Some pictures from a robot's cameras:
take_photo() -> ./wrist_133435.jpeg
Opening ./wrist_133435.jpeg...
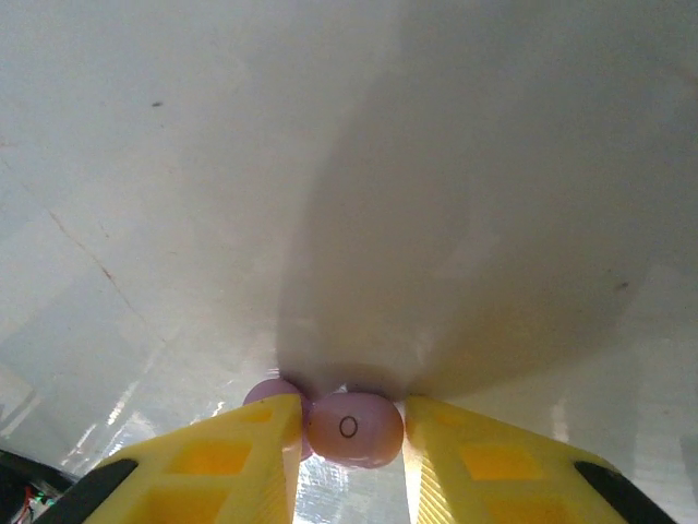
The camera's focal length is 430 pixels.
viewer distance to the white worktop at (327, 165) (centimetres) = 6
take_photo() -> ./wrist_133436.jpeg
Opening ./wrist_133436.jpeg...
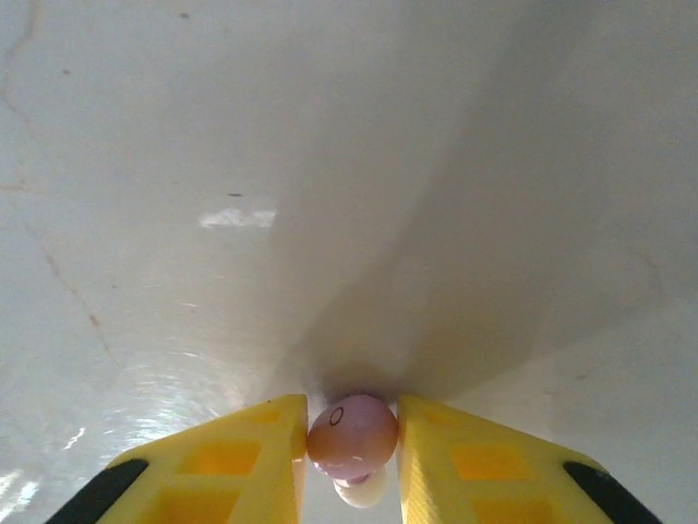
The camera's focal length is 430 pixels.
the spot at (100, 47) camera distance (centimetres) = 6
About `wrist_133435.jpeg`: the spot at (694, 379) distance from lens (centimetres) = 6
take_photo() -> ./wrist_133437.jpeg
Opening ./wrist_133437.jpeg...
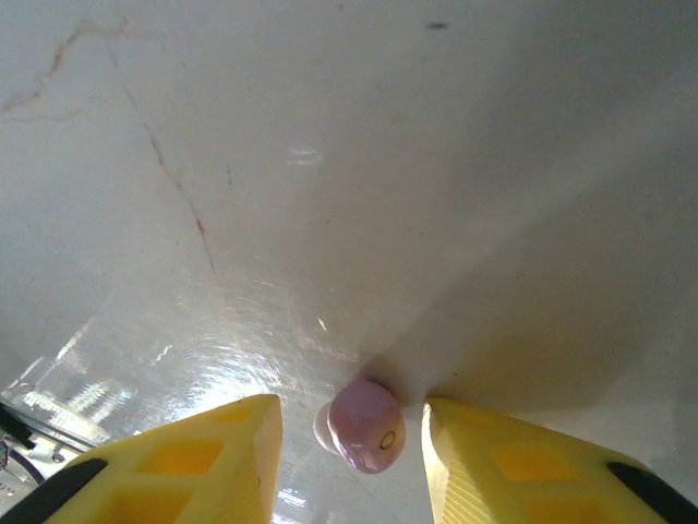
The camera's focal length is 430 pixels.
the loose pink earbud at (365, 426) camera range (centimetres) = 9
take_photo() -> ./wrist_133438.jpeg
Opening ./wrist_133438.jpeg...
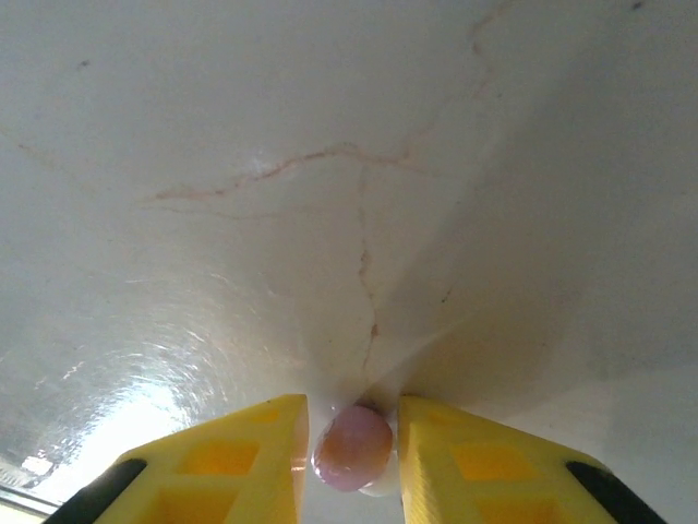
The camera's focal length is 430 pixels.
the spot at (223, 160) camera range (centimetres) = 6
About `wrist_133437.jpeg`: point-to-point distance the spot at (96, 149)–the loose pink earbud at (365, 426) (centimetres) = 7
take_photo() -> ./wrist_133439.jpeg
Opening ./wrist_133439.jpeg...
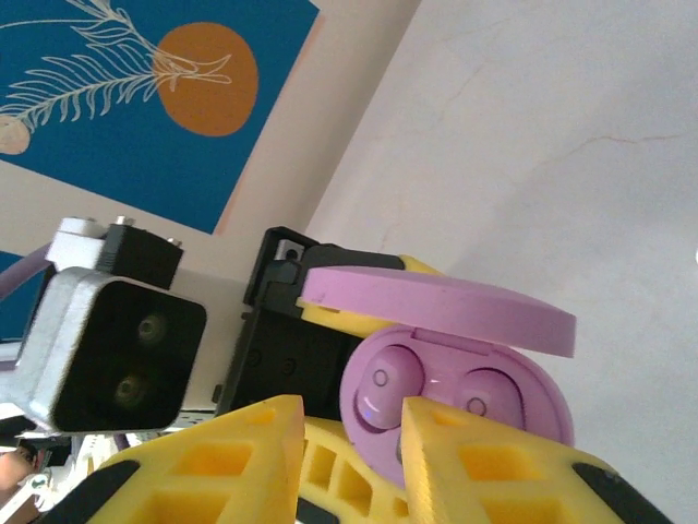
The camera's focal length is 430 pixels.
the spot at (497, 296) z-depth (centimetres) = 7
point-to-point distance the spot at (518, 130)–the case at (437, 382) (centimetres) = 47
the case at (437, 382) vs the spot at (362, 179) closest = case at (437, 382)
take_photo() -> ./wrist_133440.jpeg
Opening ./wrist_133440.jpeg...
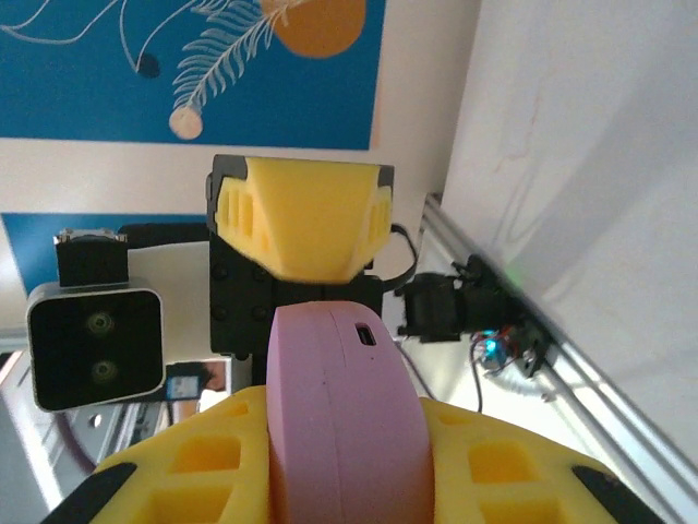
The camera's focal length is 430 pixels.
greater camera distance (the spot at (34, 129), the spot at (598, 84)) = spot at (34, 129)
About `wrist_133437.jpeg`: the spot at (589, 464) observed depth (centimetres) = 6
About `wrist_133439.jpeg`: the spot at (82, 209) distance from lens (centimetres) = 63
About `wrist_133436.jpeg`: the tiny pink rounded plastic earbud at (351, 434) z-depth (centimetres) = 9
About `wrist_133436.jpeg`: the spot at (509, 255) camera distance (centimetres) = 7
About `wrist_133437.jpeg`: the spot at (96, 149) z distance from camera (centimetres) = 8
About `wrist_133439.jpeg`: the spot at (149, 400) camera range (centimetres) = 12
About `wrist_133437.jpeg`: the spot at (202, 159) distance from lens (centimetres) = 7
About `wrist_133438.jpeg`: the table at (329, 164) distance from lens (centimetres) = 6
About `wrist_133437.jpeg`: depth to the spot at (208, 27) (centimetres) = 5
